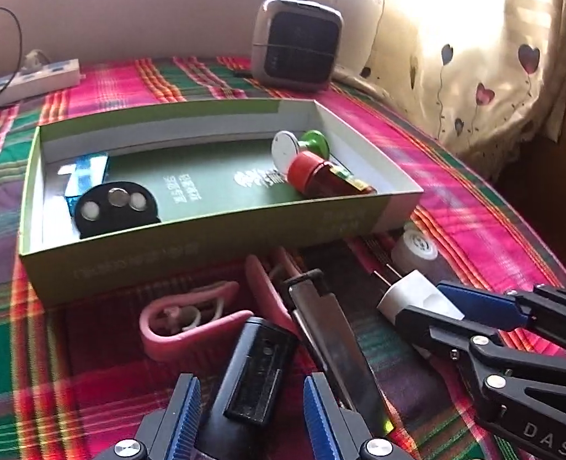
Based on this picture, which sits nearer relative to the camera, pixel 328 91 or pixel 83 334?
pixel 83 334

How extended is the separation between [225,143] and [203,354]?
0.629ft

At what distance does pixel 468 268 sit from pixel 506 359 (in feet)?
0.47

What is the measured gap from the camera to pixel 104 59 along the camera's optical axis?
483mm

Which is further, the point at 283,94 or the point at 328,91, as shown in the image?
the point at 328,91

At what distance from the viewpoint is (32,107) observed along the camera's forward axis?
29.6cm

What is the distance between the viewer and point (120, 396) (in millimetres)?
111

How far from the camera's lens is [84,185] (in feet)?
0.58

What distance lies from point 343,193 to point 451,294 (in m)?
0.09

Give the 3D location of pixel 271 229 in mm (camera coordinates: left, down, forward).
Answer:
(6, 0, 174)

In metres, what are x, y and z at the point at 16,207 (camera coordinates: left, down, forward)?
(0.174, -0.024, 0.176)

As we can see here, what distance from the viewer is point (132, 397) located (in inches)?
4.40

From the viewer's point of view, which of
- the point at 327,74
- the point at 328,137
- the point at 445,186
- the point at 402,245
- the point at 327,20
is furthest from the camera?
the point at 327,74

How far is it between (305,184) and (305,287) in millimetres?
101

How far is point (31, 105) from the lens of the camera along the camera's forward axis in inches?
11.96

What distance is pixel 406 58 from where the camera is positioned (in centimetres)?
61.4

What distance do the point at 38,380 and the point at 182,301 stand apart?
0.240 feet

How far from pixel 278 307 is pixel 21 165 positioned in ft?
0.77

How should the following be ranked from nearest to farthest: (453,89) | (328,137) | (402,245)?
(402,245) → (328,137) → (453,89)

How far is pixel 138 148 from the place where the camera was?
245 mm

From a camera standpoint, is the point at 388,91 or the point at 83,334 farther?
the point at 388,91

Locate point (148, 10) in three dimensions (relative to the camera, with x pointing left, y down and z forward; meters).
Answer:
(0.212, -0.394, 0.467)

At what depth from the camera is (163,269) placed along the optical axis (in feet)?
0.51
